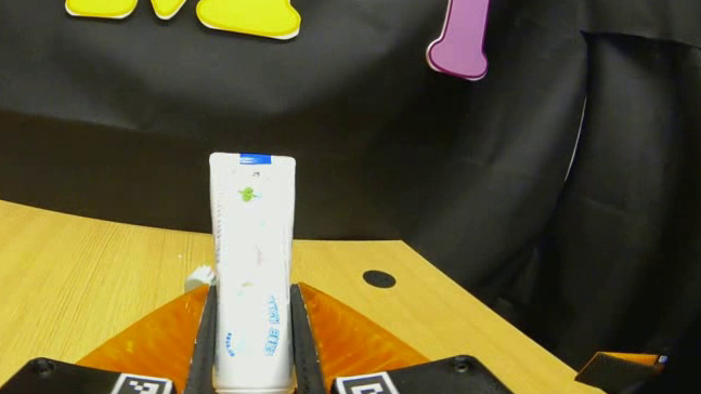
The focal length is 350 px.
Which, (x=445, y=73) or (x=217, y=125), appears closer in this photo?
(x=217, y=125)

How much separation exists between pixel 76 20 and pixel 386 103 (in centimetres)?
47.4

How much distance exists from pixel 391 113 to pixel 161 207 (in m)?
0.380

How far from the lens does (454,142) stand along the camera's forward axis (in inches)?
23.43

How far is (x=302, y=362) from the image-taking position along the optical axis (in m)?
0.090

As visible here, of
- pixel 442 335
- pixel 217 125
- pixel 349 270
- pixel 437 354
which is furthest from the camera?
pixel 349 270

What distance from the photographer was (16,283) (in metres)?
0.218

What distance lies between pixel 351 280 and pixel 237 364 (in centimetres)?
36.5

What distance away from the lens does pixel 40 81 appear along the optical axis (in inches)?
11.45

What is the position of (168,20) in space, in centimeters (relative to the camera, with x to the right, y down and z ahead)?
(-22.4, -25.8, 34.3)

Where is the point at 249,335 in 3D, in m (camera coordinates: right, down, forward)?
(-0.032, 0.056, 0.110)

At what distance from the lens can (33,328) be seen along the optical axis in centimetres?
18.6

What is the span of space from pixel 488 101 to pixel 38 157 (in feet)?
2.440

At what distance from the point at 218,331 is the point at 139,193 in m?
0.393

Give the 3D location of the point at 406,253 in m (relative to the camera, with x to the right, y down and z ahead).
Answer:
(0.100, 0.111, 0.588)

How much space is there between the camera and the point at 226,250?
119 millimetres

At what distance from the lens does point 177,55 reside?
0.367 metres

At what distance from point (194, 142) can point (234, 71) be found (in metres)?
0.121

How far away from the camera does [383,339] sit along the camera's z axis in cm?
10.5

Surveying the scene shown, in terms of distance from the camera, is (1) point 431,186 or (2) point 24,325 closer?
(2) point 24,325

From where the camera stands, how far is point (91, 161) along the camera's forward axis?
0.365 meters

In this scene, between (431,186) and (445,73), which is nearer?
(445,73)

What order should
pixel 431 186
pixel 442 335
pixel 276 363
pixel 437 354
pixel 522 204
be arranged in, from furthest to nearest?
pixel 522 204
pixel 431 186
pixel 442 335
pixel 437 354
pixel 276 363
